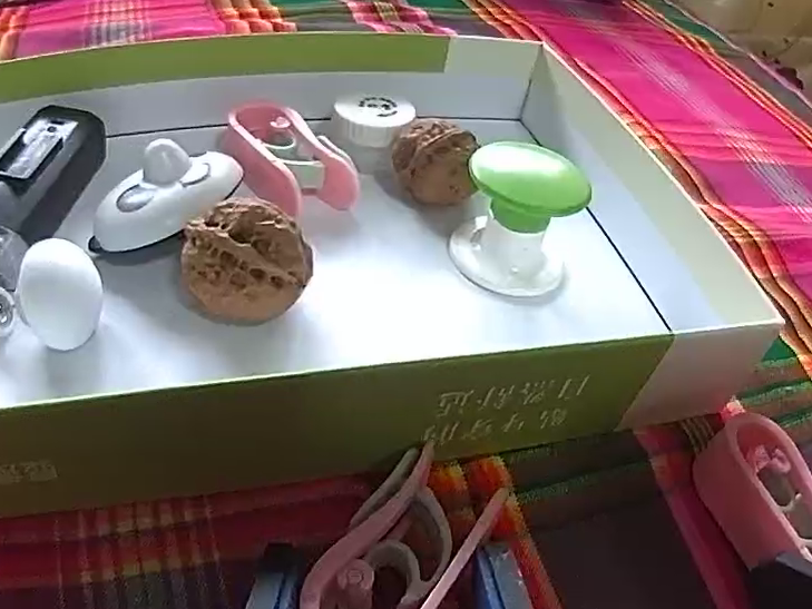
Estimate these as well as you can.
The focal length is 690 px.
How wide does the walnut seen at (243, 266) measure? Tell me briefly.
Maybe 0.031 m.
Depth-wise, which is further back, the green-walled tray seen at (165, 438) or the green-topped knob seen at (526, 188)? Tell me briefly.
The green-topped knob is more distant.
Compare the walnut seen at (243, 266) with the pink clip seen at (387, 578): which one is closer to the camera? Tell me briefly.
Looks like the pink clip.
